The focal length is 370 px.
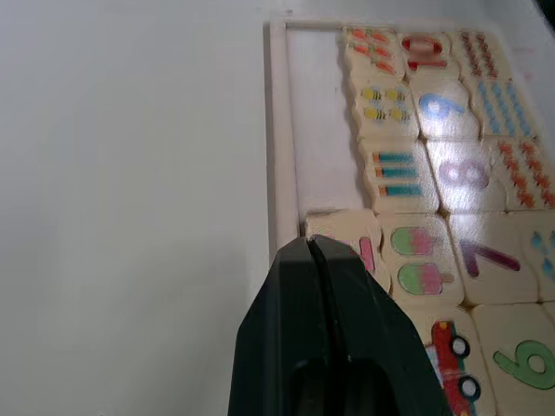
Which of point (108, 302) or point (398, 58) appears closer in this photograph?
point (108, 302)

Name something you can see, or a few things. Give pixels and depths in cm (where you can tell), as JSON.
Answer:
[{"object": "puzzle board", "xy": [278, 127], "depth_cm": 16.2}, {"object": "pale table", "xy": [117, 192]}]

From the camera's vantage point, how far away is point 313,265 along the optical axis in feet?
0.26

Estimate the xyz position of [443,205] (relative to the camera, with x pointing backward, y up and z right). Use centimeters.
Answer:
(-14.5, 0.1, 6.6)

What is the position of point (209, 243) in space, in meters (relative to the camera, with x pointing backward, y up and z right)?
(-0.136, -0.013, -0.025)

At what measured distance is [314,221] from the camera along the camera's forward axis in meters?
0.14

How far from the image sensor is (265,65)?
0.18 meters

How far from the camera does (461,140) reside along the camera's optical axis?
0.529 feet

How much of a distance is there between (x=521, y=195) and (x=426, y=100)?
0.06 meters

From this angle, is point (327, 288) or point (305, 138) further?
point (305, 138)

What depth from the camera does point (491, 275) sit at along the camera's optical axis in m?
0.13

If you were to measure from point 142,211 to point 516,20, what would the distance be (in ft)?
0.77

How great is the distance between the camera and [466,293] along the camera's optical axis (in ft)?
0.42

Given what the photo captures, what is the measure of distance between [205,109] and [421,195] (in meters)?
0.10

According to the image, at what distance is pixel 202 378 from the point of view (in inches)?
4.50

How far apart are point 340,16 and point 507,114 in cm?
10.1

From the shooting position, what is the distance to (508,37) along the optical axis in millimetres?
205

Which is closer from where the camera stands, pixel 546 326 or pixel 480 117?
pixel 546 326
